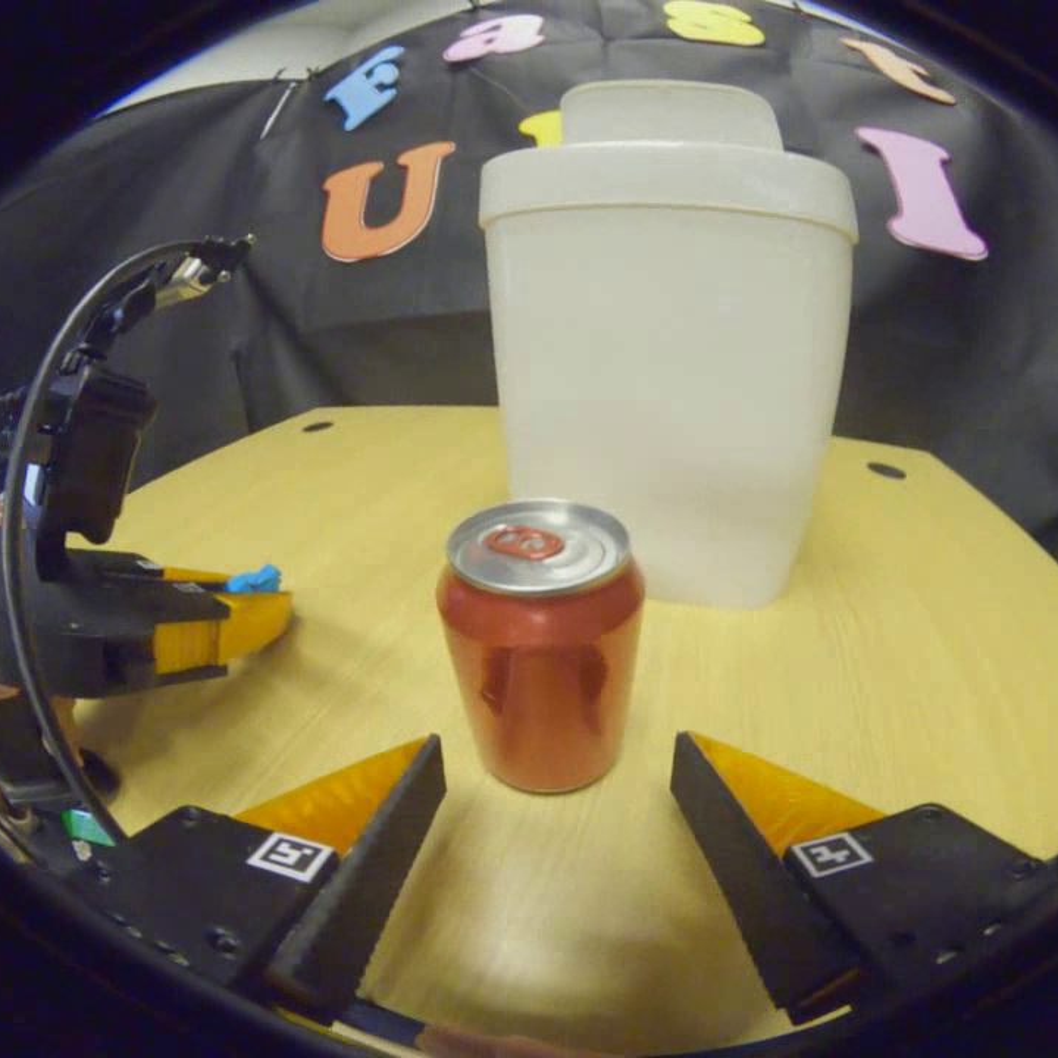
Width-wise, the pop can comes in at 6 centimeters.
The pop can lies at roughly 12 centimeters from the camera.
